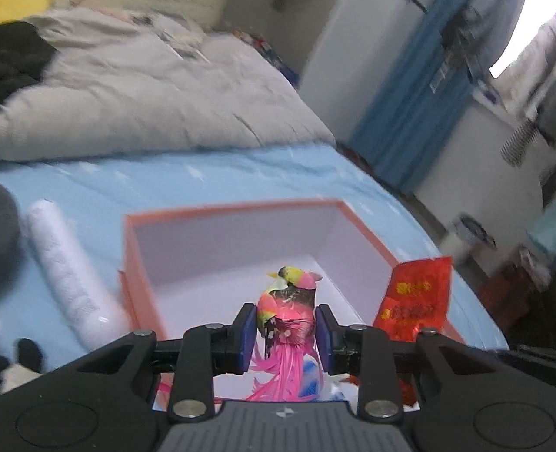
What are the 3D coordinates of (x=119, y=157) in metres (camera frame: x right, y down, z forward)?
(-0.277, -0.121, 0.515)

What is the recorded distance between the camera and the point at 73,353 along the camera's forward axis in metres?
0.269

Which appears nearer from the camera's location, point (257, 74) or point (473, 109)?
point (257, 74)

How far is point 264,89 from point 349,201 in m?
0.463

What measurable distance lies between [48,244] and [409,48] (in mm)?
2321

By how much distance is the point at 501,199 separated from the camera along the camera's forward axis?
1.741m

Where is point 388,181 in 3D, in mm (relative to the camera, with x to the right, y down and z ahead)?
(787, -321, 2228)

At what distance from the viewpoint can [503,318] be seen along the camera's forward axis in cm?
129.6

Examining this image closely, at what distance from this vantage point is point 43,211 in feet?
1.044

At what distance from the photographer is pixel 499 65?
1.096 meters

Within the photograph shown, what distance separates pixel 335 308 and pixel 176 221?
25.9 cm

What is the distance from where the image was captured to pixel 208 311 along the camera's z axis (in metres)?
0.381

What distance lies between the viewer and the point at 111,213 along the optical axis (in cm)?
42.4

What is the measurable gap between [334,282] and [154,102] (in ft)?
1.436

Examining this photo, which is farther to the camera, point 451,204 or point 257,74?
point 451,204

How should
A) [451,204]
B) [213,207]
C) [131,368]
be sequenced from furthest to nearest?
[451,204], [213,207], [131,368]

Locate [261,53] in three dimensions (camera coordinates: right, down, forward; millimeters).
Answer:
(-103, -1005, 1709)

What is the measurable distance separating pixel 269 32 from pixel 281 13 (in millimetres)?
150

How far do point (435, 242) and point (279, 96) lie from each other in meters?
1.572

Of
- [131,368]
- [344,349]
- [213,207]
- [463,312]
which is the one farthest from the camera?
[463,312]

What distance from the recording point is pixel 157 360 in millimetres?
87

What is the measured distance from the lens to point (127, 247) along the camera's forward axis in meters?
0.291

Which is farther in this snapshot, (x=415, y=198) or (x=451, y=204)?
(x=415, y=198)
